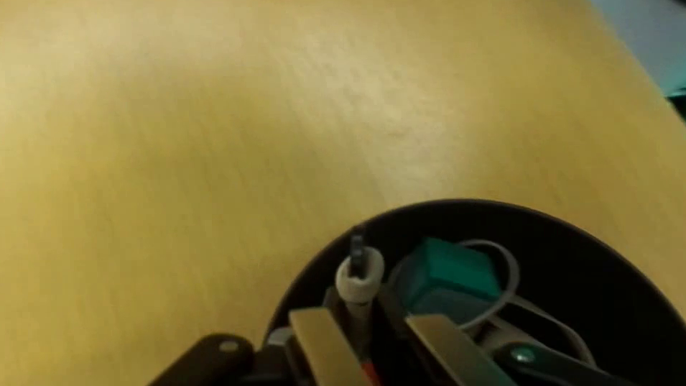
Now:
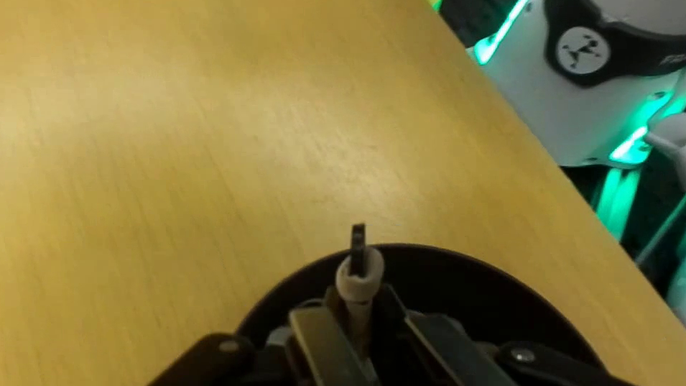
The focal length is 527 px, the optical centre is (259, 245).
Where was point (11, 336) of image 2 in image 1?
[82, 273]
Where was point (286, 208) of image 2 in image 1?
[362, 141]
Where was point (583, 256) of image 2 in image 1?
out of view
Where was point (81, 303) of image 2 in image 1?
[151, 241]
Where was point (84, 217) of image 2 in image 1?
[149, 152]
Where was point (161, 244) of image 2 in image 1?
[231, 180]
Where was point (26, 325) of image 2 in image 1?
[97, 263]
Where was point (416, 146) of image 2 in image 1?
[504, 73]
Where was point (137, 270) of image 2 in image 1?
[207, 207]
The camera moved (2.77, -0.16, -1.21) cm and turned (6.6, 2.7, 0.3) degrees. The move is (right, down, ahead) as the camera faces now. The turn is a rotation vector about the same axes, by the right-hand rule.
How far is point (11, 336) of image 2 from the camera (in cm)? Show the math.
Same point in image 1: (82, 273)
Lens distortion: small
With the camera's turn undone = (82, 273) rotated by (-6.6, -2.7, -0.3) degrees = (52, 337)
Parallax in x = 52 - 11 = 41 px
Pixels from centre = 52 - 259 = -207 px
Depth = (focal length · move right - pixels from centre · move ahead) / parallax = (527 · 2.77 - (-207) · (-1.21)) / 41 = (1459.79 - 250.47) / 41 = 1209.32 / 41 = 29.5 cm
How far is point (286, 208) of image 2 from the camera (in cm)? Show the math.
Same point in image 1: (362, 141)
Lens distortion: small
With the camera's turn undone = (362, 141) rotated by (-6.6, -2.7, -0.3) degrees = (335, 203)
Parallax in x = 335 - 286 = 49 px
Pixels from centre = 335 - 259 = 76 px
Depth = (focal length · move right - pixels from centre · move ahead) / parallax = (527 · 2.77 - 76 · (-1.21)) / 49 = (1459.79 - (-91.96)) / 49 = 1551.75 / 49 = 31.7 cm
